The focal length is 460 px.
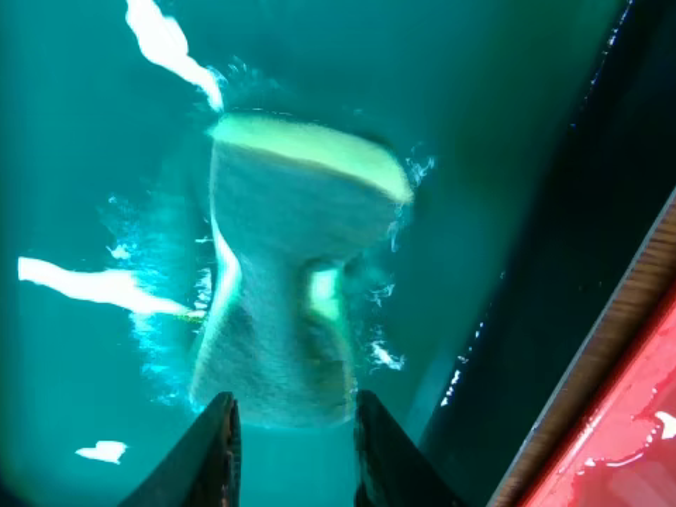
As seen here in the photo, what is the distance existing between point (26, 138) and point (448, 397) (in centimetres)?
16.6

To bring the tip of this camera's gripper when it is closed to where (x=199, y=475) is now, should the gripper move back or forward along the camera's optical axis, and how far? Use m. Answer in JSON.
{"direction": "back", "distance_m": 0.034}

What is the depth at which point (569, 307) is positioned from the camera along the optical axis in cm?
12.5

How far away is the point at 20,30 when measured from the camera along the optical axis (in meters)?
0.117

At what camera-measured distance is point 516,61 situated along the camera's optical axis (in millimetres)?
126

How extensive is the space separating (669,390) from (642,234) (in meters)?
0.104

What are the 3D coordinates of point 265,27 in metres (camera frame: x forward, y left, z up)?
(0.120, 0.020, 0.060)

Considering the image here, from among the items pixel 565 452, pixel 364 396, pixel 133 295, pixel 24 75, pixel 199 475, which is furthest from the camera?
pixel 565 452

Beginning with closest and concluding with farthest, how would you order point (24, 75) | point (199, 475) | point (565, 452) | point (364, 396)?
point (199, 475) < point (364, 396) < point (24, 75) < point (565, 452)

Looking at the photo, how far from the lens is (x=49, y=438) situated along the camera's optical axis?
0.587ft

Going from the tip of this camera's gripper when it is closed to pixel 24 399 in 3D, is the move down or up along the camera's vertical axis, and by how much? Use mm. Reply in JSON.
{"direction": "down", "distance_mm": 24}

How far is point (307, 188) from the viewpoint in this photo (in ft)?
0.355

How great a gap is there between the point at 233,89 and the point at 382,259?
6.9 cm

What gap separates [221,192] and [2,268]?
96 mm

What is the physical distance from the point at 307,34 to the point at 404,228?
6.3 cm

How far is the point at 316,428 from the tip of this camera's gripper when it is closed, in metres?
0.049

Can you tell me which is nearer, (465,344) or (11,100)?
(11,100)

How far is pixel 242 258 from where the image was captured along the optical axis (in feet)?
0.384

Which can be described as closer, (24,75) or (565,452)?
(24,75)

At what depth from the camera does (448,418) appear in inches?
6.83

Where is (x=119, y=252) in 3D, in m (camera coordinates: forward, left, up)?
(0.146, 0.073, 0.000)

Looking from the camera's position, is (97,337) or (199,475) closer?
(199,475)

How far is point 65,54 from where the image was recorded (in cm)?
12.1

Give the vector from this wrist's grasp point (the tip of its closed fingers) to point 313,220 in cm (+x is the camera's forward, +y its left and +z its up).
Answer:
(1.7, -0.3, 4.2)

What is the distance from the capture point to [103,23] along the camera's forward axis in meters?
0.118

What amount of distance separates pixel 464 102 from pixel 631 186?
1.82 inches

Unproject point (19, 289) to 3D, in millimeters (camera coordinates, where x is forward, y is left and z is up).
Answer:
(150, 112, -13)
